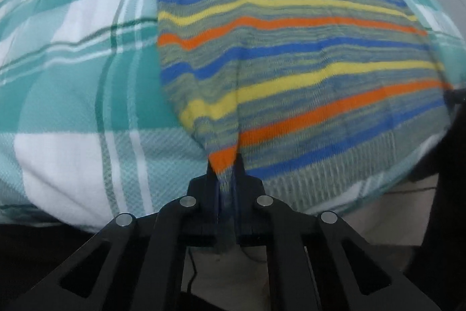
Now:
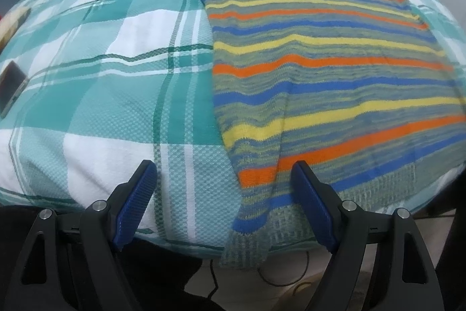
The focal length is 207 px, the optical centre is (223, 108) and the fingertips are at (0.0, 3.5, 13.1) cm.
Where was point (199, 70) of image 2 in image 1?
[143, 45]
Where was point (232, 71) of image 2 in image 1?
[179, 41]
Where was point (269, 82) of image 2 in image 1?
[218, 50]
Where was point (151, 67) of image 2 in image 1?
[94, 49]
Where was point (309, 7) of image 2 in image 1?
out of view
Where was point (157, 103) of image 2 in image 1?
[99, 88]
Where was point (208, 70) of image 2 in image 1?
[152, 45]
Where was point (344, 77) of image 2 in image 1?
[306, 39]
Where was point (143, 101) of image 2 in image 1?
[86, 87]
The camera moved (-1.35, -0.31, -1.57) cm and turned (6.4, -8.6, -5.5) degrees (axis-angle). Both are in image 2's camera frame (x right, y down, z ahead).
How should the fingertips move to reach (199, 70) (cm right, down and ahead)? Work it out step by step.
In image 1: (143, 45)
Lens distortion: too large to triangulate
Depth: about 16.3 cm
Right of the camera = (x - centre x) * depth / focal length = (199 - 223) * 16.3 / 207 = -1.9 cm
Down from the camera = (y - centre y) * depth / focal length = (70 - 108) * 16.3 / 207 = -3.0 cm
Offset = (right, down, depth) - fingertips = (-1.9, -3.0, 16.3) - (0.0, 3.5, 13.1) = (-1.9, -6.5, 3.2) cm
Between the fingers? no
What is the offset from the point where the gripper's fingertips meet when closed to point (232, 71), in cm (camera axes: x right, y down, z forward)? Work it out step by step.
In image 1: (179, 41)
Lens distortion: too large to triangulate
Depth: about 15.4 cm
Right of the camera = (x - centre x) * depth / focal length = (232 - 223) * 15.4 / 207 = 0.7 cm
Down from the camera = (y - centre y) * depth / focal length = (71 - 108) * 15.4 / 207 = -2.8 cm
Offset = (right, down, depth) - fingertips = (0.7, -2.8, 15.4) - (0.0, 3.5, 13.1) = (0.7, -6.3, 2.3) cm
Between the fingers? no
